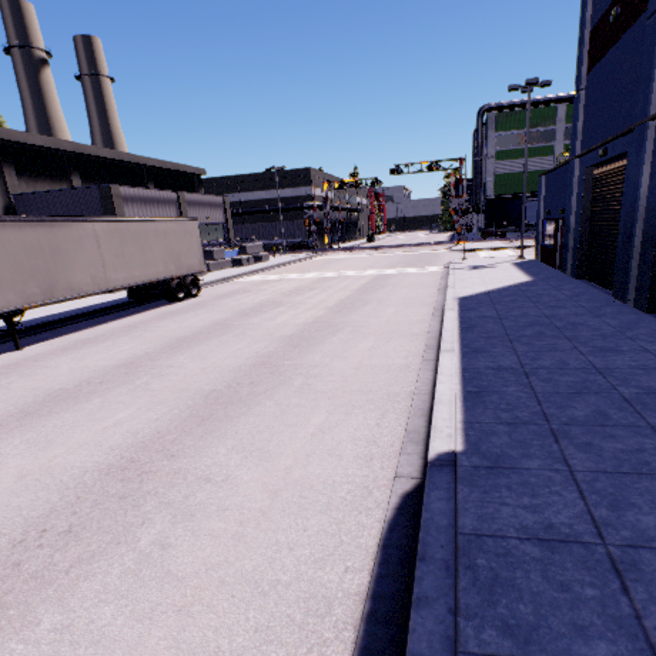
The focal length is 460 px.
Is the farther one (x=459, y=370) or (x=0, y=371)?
(x=0, y=371)

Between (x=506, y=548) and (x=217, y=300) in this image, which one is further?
(x=217, y=300)

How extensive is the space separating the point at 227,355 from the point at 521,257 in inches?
949

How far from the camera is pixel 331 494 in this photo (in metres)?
5.26

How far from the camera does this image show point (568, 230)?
20579mm

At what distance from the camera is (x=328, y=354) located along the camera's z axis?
11.5 metres

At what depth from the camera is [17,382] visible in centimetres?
1131

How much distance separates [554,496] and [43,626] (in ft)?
15.7

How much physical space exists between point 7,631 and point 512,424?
19.3 feet

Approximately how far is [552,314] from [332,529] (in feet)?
34.8

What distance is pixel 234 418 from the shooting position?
7873mm

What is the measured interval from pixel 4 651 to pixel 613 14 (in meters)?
21.2

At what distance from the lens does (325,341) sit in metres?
12.9

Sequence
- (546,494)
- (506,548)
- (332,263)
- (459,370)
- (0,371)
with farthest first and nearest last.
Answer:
(332,263), (0,371), (459,370), (546,494), (506,548)

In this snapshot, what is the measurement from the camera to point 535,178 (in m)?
58.8

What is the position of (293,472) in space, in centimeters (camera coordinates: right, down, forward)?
(-45, 192, 585)

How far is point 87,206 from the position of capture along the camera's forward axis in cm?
3288

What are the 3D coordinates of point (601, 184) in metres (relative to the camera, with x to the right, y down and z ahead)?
(10.64, -5.47, 17.86)

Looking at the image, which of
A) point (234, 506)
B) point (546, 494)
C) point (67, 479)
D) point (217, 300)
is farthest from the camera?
point (217, 300)

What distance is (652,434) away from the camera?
17.8ft

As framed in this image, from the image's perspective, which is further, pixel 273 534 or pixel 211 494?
pixel 211 494

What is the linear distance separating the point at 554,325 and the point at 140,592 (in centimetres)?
1082

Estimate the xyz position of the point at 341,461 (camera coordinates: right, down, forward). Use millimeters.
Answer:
(196, 1829, 6025)
